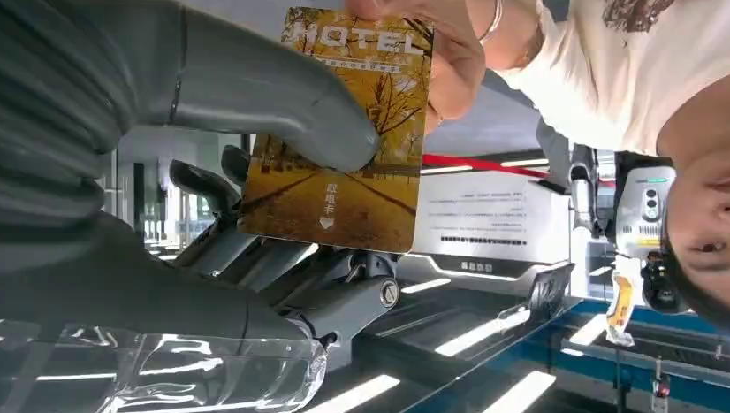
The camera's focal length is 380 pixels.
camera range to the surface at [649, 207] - 1493 millimeters
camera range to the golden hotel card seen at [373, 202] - 120 millimeters
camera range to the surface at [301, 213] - 120 millimeters
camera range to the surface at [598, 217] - 1730 millimeters
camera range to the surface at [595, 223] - 1722 millimeters
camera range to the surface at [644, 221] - 1505 millimeters
